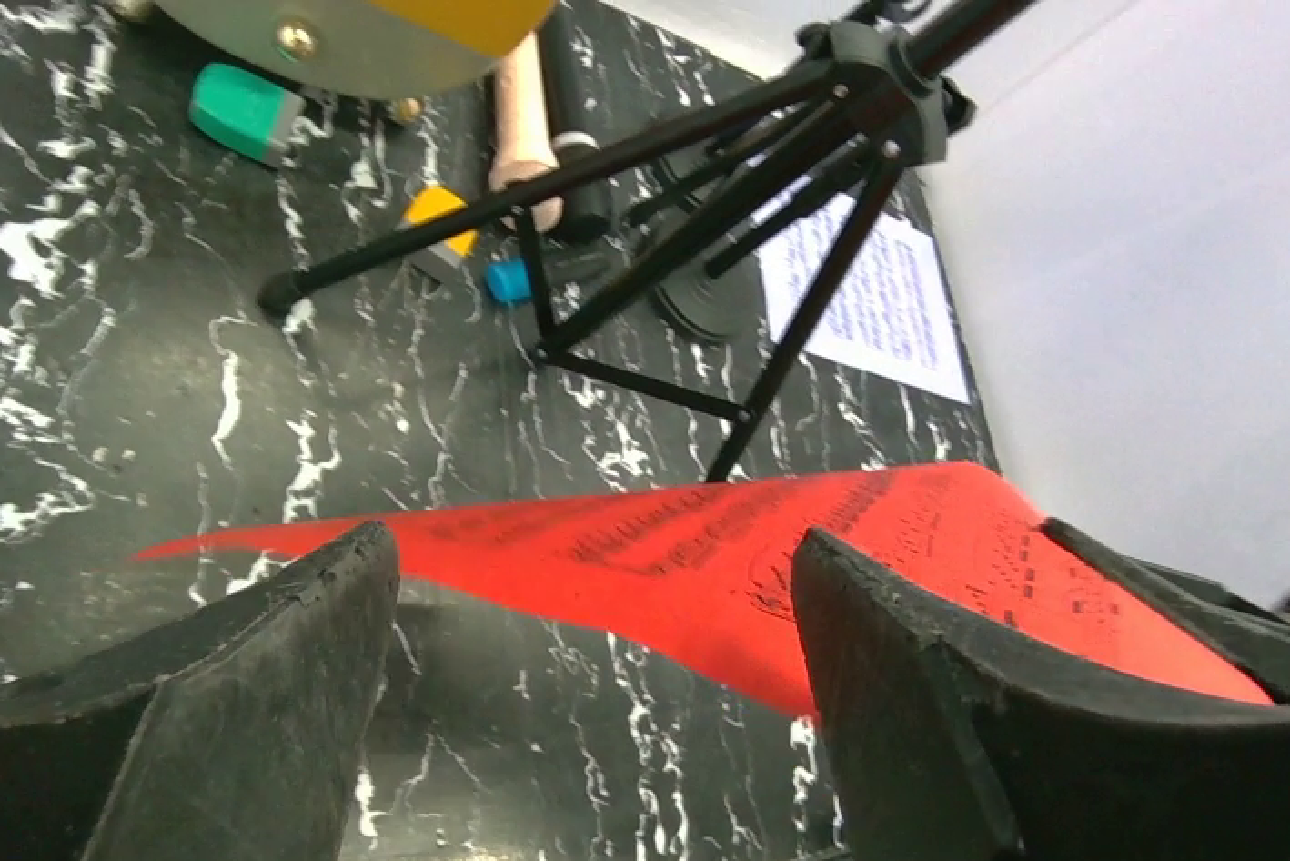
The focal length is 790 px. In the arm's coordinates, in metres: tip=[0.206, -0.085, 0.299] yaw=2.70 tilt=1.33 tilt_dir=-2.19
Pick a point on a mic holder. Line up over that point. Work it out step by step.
Mic holder: pixel (866, 99)
Spot straight below the gripper: (249, 675)
Error right in the image ≈ 0.135 m
Error up in the image ≈ 0.200 m
Image right, in the arm's axes = (cos(yaw), sin(yaw)) = (cos(2.70), sin(2.70)) = (-0.904, 0.427)
Image up, in the arm's axes = (-sin(yaw), cos(yaw)) = (-0.427, -0.904)
Move = error right × image right + error up × image up = 0.135 × (-0.904, 0.427) + 0.200 × (-0.427, -0.904) = (-0.207, -0.123) m
Goal = tip + move = (0.206, -0.085) + (-0.207, -0.123) = (-0.001, -0.208) m
Distance to move = √((-0.207)² + (-0.123)²) = 0.241 m
Lined up before moving (within 0.02 m)? 0.241 ≥ 0.02, so no
